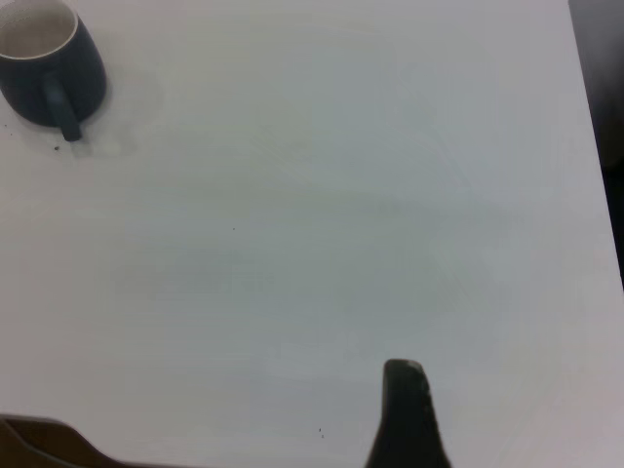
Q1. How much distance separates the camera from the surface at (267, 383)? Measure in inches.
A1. 18.1 inches

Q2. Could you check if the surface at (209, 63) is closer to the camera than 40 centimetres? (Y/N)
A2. N

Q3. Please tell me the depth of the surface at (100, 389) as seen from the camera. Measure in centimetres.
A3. 45.3 centimetres

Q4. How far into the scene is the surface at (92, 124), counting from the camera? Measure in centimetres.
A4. 56.6 centimetres

